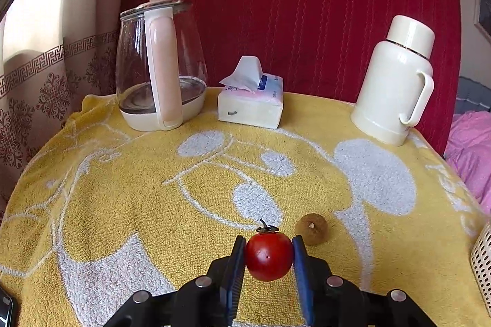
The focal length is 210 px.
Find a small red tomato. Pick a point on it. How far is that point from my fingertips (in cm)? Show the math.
Where the fingertips would meet: at (268, 242), depth: about 13.1 cm
Small red tomato: at (270, 251), depth: about 10.6 cm
Forward = object depth - fingertip depth = 10.6 - 13.1 = -2.5 cm
Right of the fingertips: about 0.1 cm
Down from the fingertips: about -0.1 cm
Distance = sqrt(forward^2 + right^2 + down^2) = sqrt((-2.5)^2 + 0.1^2 + (-0.1)^2) = 2.5 cm
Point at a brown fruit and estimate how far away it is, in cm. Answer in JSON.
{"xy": [311, 226], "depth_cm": 16.1}
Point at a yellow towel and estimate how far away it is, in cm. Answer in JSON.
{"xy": [115, 209], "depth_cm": 16.0}
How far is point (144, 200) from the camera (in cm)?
17.5
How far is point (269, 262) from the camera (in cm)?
10.6
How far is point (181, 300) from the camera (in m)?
0.066
